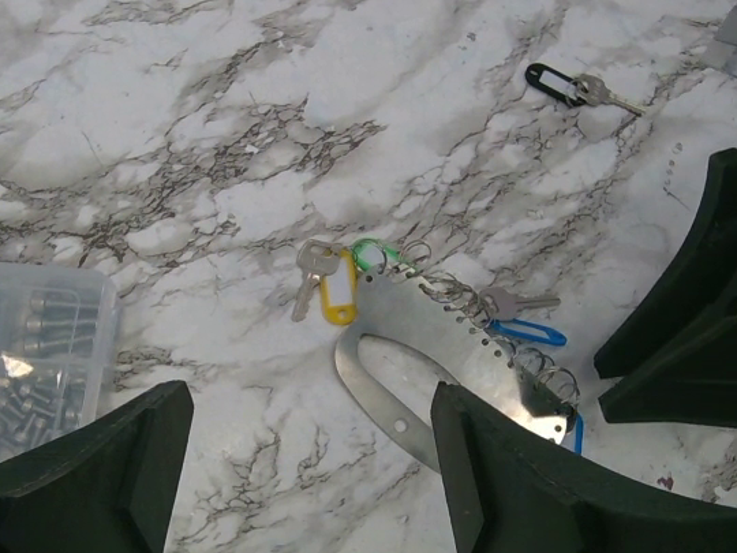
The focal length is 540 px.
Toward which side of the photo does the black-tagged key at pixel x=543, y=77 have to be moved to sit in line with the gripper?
left

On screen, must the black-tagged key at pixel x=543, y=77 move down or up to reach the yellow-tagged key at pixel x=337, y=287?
down

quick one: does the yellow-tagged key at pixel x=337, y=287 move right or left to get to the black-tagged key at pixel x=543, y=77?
right

